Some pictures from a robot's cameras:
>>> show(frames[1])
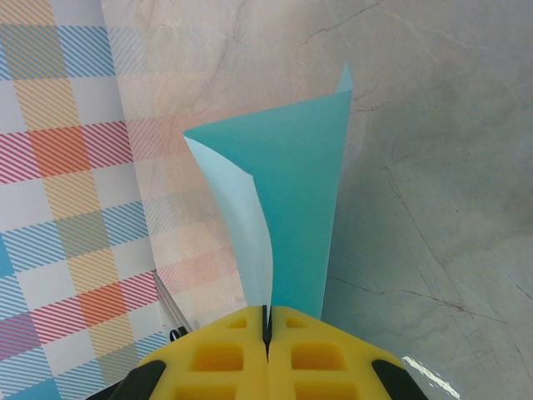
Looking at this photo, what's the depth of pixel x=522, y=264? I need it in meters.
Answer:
The depth is 0.096 m.
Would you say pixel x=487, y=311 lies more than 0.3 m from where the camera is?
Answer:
no
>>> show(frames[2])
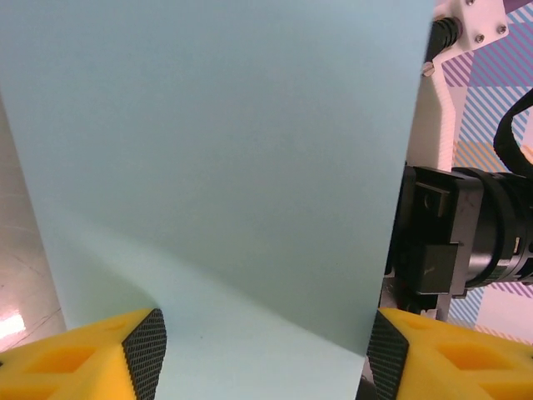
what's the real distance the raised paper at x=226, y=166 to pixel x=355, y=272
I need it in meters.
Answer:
~0.042 m
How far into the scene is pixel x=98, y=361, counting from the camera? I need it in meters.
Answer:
I'd say 0.062 m.
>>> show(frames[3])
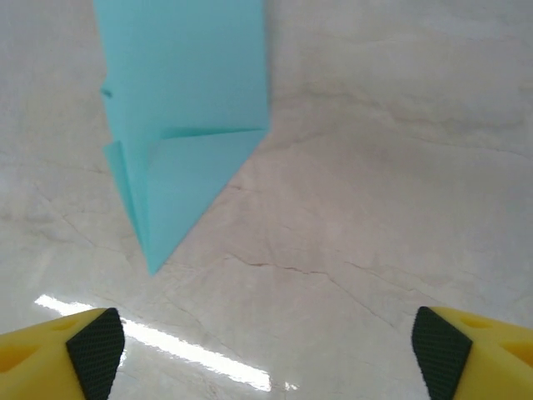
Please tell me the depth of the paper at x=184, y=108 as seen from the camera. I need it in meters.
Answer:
Maybe 0.218 m.
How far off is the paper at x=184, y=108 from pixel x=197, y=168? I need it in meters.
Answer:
It's about 0.040 m.
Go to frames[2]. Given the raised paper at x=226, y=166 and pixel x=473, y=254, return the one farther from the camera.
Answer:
pixel x=473, y=254
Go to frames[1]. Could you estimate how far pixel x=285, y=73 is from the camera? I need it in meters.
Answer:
Close to 0.171 m.
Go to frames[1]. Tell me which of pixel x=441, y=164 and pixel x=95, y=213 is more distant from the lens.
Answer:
pixel x=95, y=213
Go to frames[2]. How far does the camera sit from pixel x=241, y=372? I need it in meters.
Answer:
0.098 m or so.
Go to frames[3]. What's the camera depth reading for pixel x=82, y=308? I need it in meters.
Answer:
Roughly 0.226 m.
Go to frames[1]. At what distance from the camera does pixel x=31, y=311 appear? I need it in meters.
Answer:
Maybe 0.656 m.
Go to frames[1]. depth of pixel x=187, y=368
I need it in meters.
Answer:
About 0.062 m from the camera.
